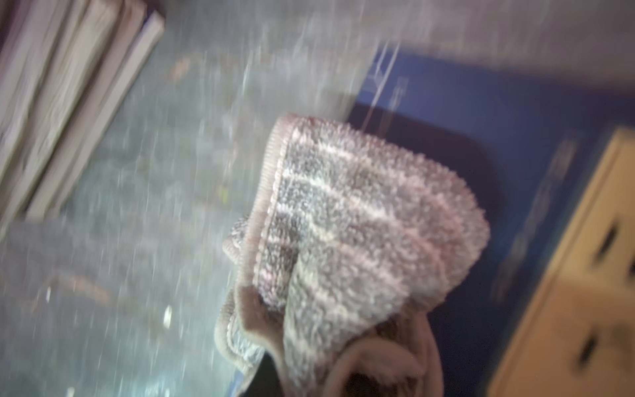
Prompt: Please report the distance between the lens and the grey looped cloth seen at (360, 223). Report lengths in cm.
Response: 6.3 cm

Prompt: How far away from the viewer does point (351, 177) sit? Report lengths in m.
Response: 0.068 m

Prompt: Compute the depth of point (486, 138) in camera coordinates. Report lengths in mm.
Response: 87 mm

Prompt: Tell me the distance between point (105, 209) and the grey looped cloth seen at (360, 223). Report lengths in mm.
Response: 215 mm

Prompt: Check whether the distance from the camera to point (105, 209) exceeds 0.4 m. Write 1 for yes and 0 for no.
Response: 0

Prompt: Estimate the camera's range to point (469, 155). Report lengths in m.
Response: 0.089 m

